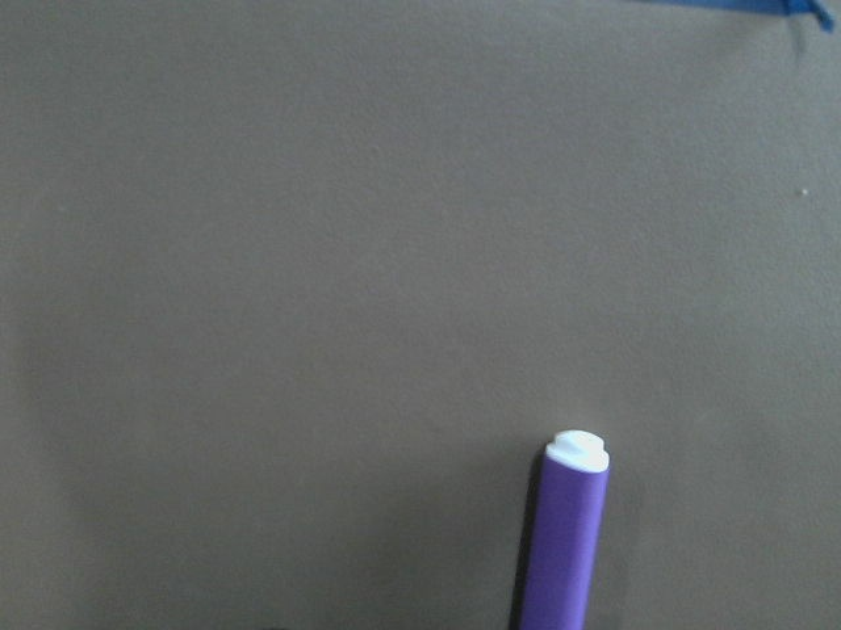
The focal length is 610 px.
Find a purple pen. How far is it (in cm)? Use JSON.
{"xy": [576, 462], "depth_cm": 14.6}
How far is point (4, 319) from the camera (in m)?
0.15
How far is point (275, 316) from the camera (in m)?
0.15
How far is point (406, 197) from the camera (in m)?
0.15
